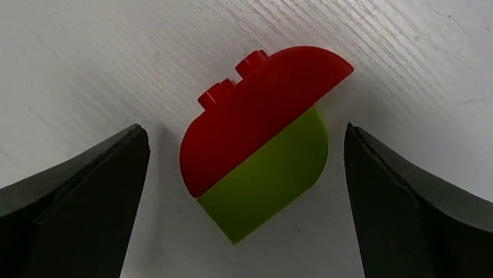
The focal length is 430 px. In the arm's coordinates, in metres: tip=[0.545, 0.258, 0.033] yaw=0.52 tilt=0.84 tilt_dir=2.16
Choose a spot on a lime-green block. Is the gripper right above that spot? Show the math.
Lime-green block: pixel (289, 163)
Spot straight below the gripper: (245, 135)
Error right in the picture ≈ 0.015 m
Error up in the picture ≈ -0.005 m
Picture right, in the arm's axes = (cos(yaw), sin(yaw)) = (cos(0.52), sin(0.52)) = (0.868, 0.497)
Picture up, in the arm's axes = (-sin(yaw), cos(yaw)) = (-0.497, 0.868)
Move = error right × picture right + error up × picture up = 0.015 × (0.868, 0.497) + (-0.005) × (-0.497, 0.868) = (0.016, 0.003) m
Target = tip + move = (0.545, 0.258) + (0.016, 0.003) = (0.561, 0.261) m
Length of the move = √(0.016² + 0.003²) = 0.016 m
Lined up (within 0.02 m)? 0.016 < 0.02, so yes
